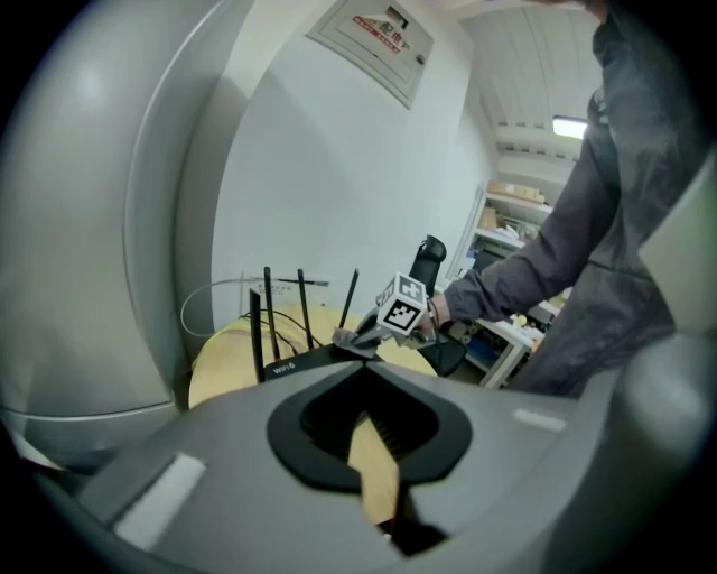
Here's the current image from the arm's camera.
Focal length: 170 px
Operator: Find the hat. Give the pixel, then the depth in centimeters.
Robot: I can't tell, because I don't see any hat.
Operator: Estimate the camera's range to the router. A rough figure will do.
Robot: 29 cm
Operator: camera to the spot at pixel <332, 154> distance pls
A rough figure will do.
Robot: 45 cm
